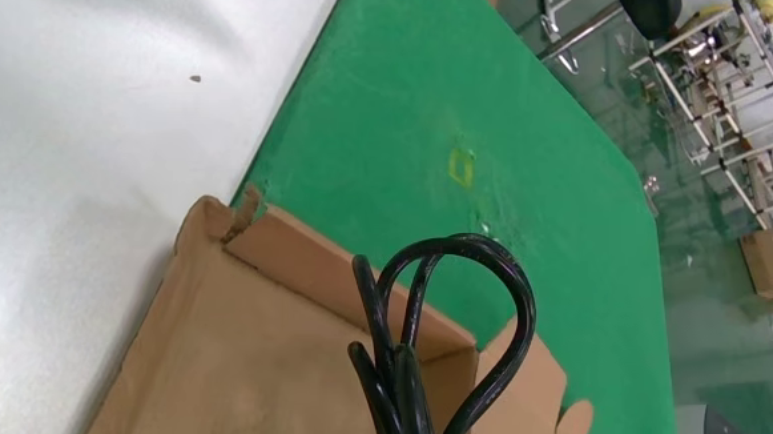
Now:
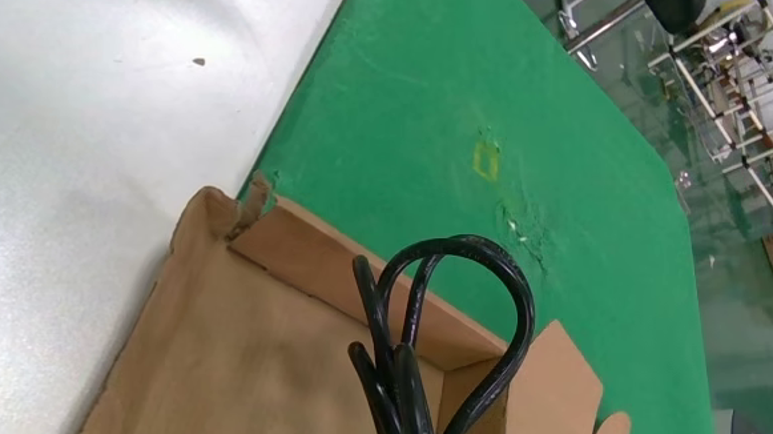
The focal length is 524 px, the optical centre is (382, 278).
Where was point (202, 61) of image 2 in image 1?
[199, 78]
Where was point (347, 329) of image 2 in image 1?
[332, 325]
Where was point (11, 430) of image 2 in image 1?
[35, 409]
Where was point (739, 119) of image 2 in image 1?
[717, 121]
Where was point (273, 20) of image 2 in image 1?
[263, 38]
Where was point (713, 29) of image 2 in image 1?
[693, 34]
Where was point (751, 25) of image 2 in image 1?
[728, 31]
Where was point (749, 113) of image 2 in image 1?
[726, 116]
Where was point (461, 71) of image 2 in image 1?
[438, 83]
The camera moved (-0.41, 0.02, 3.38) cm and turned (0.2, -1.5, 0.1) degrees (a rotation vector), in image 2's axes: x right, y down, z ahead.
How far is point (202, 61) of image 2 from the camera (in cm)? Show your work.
In image 1: (199, 78)
Lens distortion: small
Corrected for the turn = (199, 78) rotated by (-0.2, 1.5, -0.1) degrees = (214, 82)
Disparity in y = 82 - 61 = 21 px
Pixels from centre = 82 - 278 = -196 px
Depth = (focal length * move down - pixels from centre * move ahead) / disparity = (524 * 0.02 - (-196) * 3.38) / 21 = (10.48 - (-662.48)) / 21 = 672.96 / 21 = 32.0 cm
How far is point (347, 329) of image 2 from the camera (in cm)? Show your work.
In image 1: (332, 325)
Lens distortion: small
Corrected for the turn = (332, 325) rotated by (-0.2, 1.5, -0.1) degrees = (346, 327)
Disparity in y = 327 - 329 = -2 px, too small to triangulate
Estimated depth: about 31.2 cm
